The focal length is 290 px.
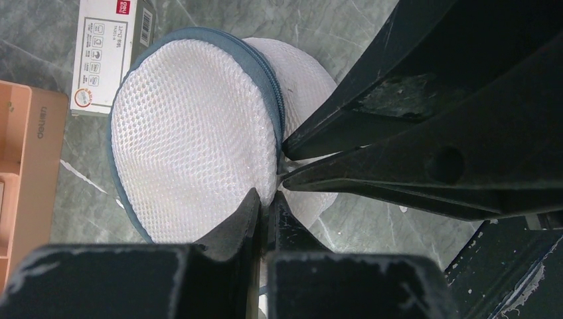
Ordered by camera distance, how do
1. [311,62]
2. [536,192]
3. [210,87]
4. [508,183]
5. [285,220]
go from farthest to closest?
[311,62] → [210,87] → [285,220] → [536,192] → [508,183]

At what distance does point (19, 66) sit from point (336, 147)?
36.2cm

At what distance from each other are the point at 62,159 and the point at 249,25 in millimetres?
243

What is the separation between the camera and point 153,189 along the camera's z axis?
19.3 cm

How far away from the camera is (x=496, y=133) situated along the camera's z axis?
0.165ft

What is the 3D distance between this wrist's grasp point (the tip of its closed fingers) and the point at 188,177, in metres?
0.057

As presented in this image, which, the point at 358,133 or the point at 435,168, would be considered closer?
the point at 435,168

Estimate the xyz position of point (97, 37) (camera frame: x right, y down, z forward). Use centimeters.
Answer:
(-16.7, -11.3, 25.9)

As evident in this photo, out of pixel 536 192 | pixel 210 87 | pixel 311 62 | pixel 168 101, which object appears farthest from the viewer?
pixel 311 62

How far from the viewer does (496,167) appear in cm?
5.0

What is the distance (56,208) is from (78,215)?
0.026 metres

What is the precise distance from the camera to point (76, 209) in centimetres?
30.6

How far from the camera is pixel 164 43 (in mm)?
163

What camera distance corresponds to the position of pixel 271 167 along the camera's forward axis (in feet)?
0.411

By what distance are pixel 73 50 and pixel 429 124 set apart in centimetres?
35.8

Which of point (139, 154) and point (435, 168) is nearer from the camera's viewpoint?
point (435, 168)

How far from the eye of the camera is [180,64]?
16.0 centimetres

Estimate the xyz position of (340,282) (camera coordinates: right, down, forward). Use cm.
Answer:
(0.7, 1.3, 3.2)

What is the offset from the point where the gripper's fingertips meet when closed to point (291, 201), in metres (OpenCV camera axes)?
(0.012, 0.004, 0.008)

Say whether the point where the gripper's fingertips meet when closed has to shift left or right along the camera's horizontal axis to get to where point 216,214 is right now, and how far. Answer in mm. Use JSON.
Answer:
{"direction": "left", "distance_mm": 32}

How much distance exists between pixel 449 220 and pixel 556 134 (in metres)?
0.281

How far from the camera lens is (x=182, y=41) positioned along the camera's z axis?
0.499 feet

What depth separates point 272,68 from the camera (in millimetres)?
130

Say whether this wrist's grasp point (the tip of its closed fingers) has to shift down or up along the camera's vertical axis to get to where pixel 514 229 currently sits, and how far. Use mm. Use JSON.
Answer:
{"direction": "down", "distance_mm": 50}

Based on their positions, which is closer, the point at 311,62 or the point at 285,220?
the point at 285,220

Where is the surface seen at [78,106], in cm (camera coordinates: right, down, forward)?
(-18.7, -5.1, 26.3)

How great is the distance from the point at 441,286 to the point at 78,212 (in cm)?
36.4
